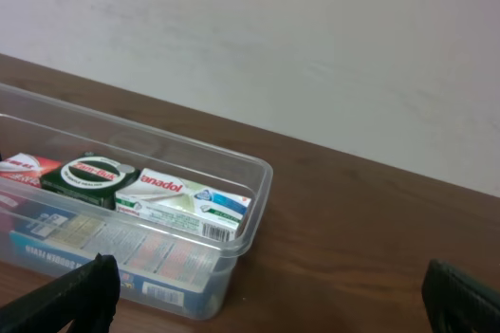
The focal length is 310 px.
In this picture, the container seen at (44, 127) is left of the gripper or right?
A: right B: left
B
how far is the container in front of gripper along the direction its pointing
A: 0.429 m B: 0.137 m C: 0.243 m D: 0.760 m
C
